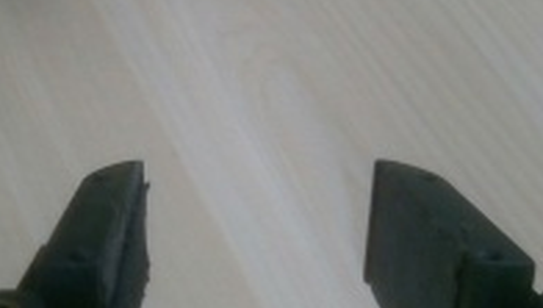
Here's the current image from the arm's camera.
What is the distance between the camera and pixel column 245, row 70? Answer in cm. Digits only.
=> 32.7
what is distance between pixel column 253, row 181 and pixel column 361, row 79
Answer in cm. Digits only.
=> 8.4
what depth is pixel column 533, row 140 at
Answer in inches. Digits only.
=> 12.9
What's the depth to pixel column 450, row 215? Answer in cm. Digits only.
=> 8.3
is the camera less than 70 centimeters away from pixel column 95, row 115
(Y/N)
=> Y
